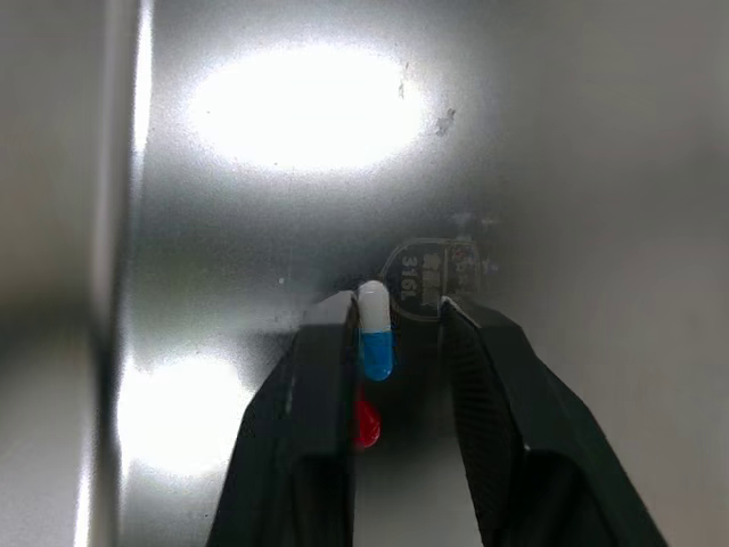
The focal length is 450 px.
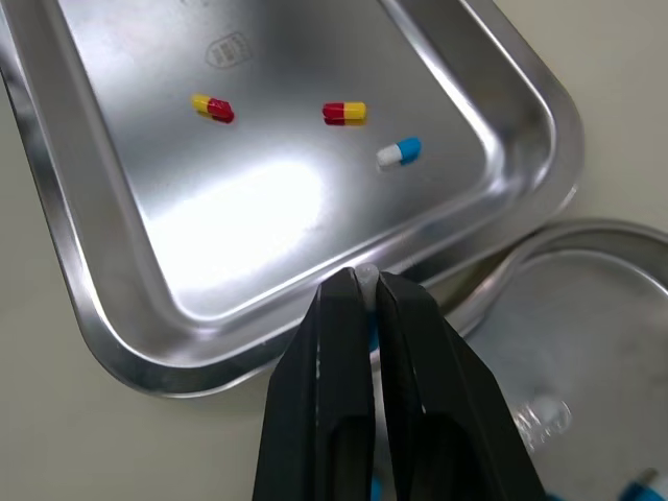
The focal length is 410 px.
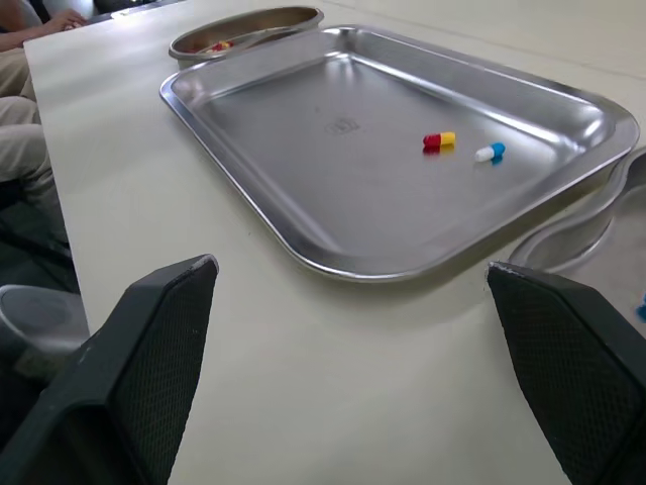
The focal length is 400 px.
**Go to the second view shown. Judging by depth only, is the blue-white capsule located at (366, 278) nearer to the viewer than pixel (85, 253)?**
yes

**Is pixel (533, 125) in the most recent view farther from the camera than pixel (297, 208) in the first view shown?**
yes

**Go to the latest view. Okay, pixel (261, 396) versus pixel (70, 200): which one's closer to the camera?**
pixel (261, 396)

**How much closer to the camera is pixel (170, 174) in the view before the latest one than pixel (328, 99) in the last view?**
13.5cm

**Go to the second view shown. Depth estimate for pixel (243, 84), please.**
around 20.2cm

